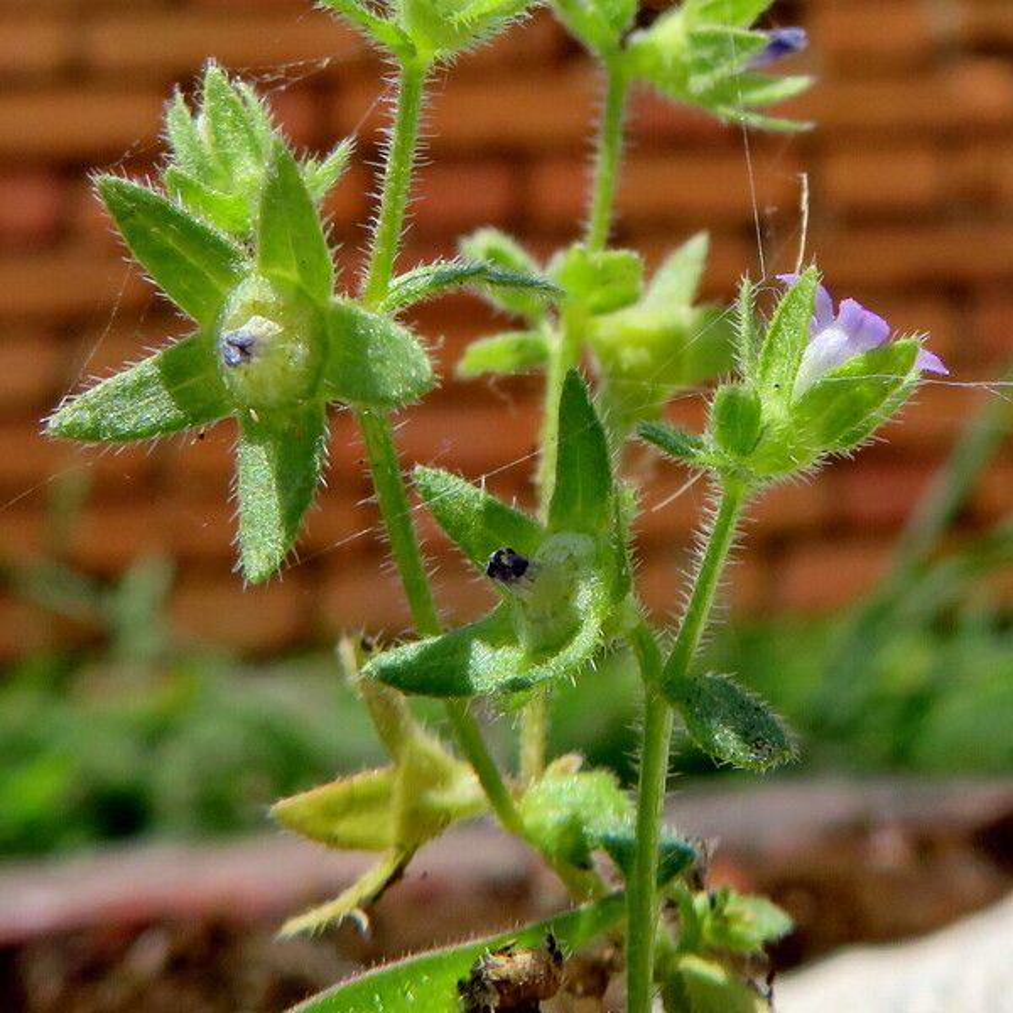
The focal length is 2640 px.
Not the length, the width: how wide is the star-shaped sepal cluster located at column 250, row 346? roughly 0.8 inches
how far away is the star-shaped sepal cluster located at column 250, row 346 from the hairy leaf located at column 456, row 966 roughly 1.4 inches
